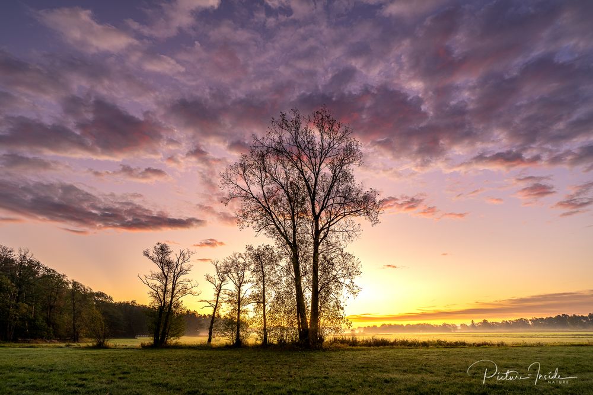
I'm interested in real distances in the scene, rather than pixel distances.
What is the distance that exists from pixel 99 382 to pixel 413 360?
16030 mm

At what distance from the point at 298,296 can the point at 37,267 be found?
80.3 meters

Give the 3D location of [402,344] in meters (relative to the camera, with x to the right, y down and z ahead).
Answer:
(10.24, 14.29, 28.14)

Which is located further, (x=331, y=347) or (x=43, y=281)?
(x=43, y=281)

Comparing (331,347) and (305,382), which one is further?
(331,347)

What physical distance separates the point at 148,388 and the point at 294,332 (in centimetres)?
1766

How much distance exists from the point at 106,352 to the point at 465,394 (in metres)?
32.7

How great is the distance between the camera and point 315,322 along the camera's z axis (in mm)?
25578

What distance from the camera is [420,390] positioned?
10227 mm

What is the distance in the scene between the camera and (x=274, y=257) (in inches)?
1164

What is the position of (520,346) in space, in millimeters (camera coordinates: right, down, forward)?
(20861, 13834, 27031)

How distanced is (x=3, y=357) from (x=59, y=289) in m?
72.9

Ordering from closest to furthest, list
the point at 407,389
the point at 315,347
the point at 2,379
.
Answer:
the point at 407,389 → the point at 2,379 → the point at 315,347

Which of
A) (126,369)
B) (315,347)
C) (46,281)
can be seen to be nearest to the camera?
(126,369)

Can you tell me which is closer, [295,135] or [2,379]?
[2,379]

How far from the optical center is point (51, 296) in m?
78.3

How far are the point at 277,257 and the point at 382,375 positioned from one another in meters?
17.7

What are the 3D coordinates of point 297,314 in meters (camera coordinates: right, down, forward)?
(0.08, 10.76, 26.64)

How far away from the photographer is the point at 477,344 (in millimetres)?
29297

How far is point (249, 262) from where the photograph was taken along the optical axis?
4044cm

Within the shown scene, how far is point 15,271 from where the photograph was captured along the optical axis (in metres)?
68.8

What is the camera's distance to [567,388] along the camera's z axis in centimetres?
1019

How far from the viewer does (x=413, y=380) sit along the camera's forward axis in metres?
11.6
